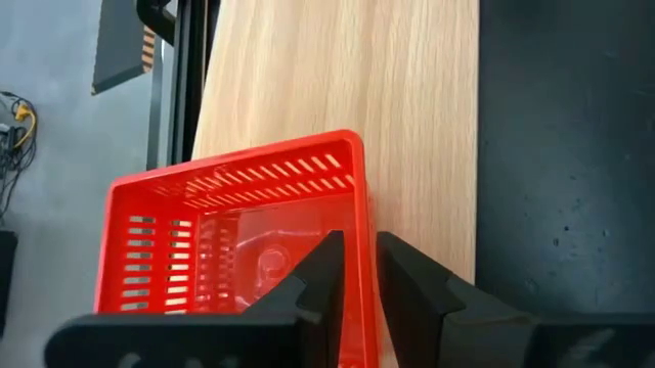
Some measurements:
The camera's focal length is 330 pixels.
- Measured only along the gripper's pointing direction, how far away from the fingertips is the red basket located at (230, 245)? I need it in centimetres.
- about 8.8 cm
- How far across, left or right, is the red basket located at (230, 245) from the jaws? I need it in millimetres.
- 74 mm left
